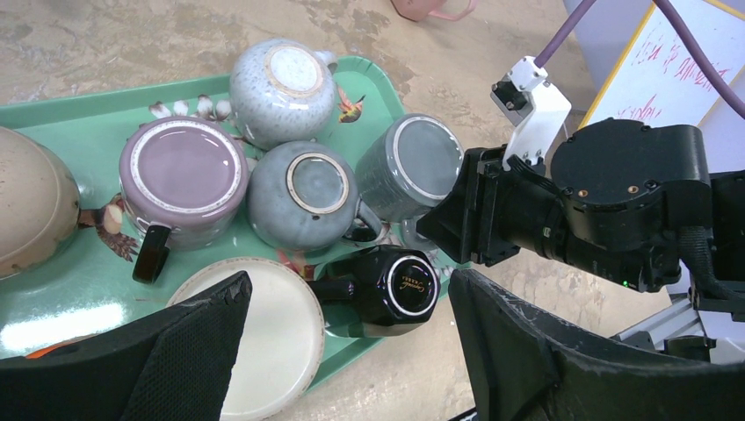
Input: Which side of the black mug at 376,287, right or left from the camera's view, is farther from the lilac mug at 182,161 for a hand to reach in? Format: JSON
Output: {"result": "right"}
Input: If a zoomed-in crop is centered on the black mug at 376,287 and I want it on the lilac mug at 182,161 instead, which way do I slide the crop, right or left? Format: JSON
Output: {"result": "left"}
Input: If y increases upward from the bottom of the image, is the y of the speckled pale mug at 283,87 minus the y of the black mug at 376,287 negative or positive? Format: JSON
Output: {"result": "positive"}
